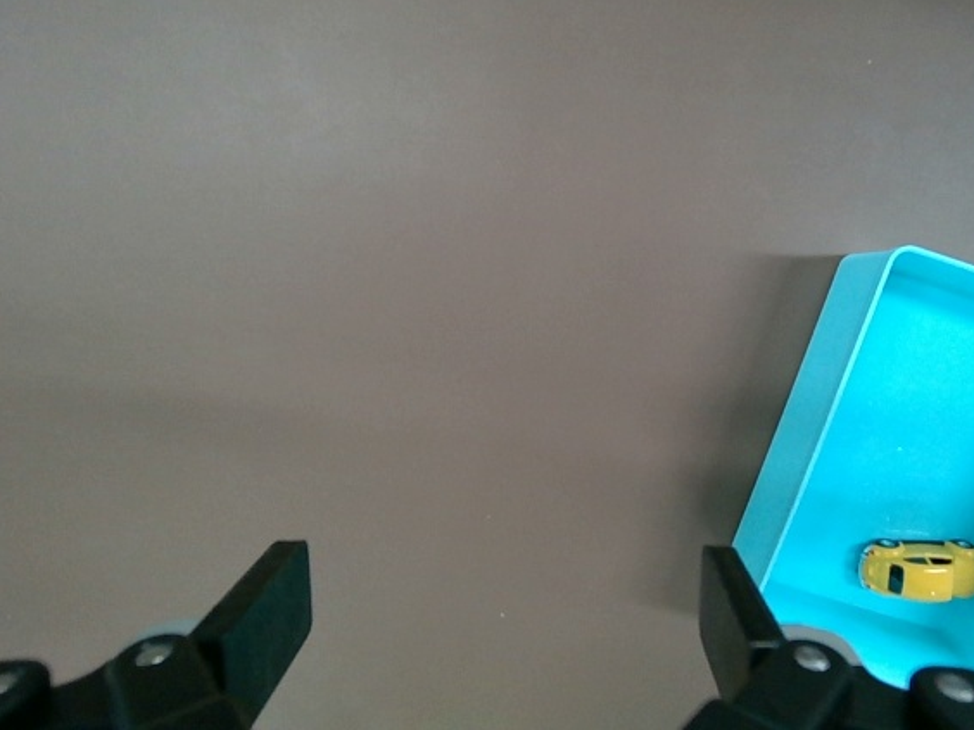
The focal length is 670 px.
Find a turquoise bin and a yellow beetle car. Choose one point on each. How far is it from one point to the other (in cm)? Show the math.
Turquoise bin: pixel (943, 415), depth: about 57.9 cm
Yellow beetle car: pixel (914, 570), depth: about 56.5 cm
Gap in the image plane: about 13.5 cm
Depth gap = 57.9 - 56.5 = 1.4 cm
Distance = sqrt(gap in the image plane^2 + depth gap^2) = sqrt(13.5^2 + 1.4^2) = 13.6 cm
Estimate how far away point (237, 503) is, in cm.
59.3
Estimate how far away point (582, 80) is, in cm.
54.3
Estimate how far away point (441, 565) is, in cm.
60.1
